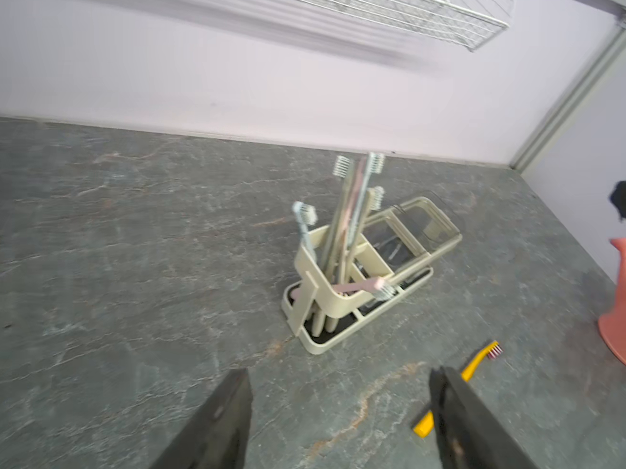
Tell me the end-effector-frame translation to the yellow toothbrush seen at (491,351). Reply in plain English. The TCP reaches the yellow toothbrush seen at (491,351) after a tool-frame translation of 21.1 cm right, 27.1 cm down and 24.1 cm forward.
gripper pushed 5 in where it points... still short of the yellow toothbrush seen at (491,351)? yes
